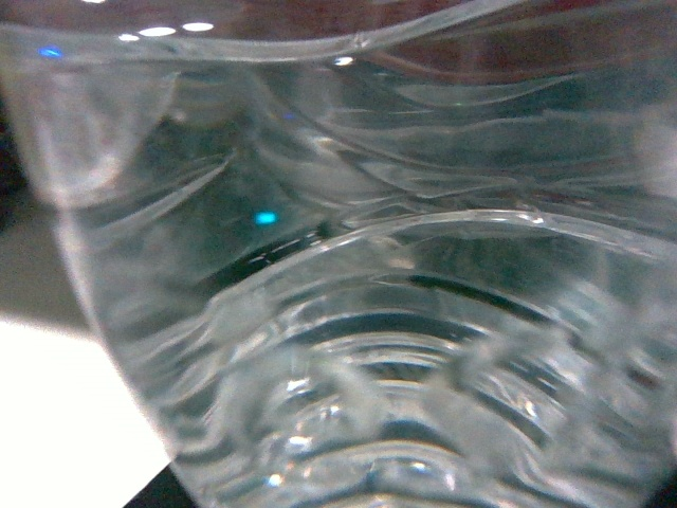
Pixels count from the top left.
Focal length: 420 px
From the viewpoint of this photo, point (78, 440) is 7.5 in away.
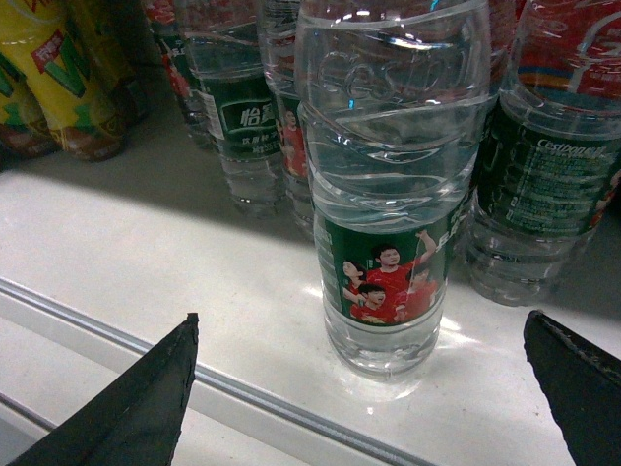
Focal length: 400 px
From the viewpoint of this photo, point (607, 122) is 6.0 in away.
